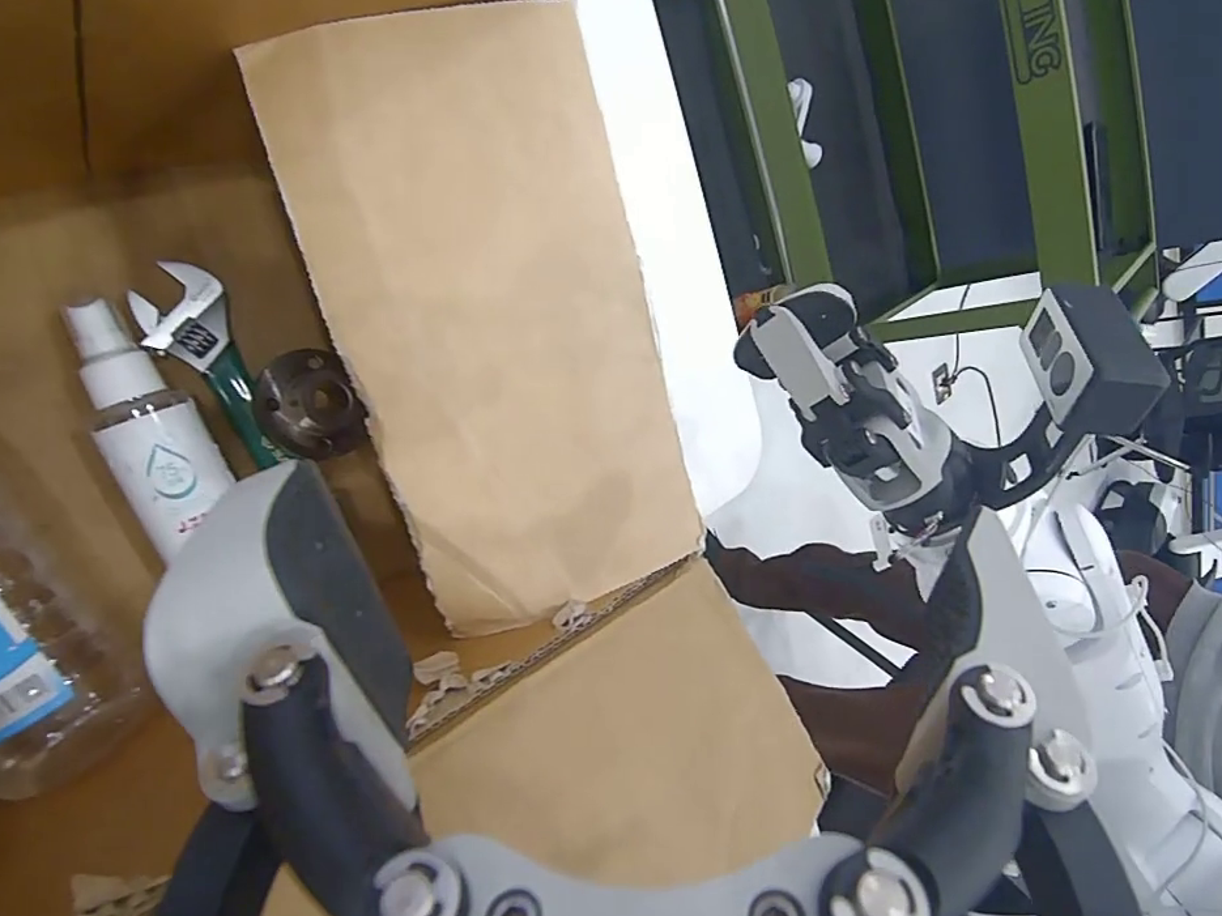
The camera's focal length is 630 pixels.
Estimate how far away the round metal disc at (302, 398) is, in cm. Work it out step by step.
Real size: about 5.5 cm
Edges: (281, 354), (332, 457)
Apparent size = sqrt((332 - 281)^2 + (457 - 354)^2) = 115 px
Depth = focal length * real size / apparent size = 630 * 5.5 / 115 = 30.1 cm
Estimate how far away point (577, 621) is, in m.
0.25
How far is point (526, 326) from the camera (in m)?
0.24
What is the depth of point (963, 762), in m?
0.08
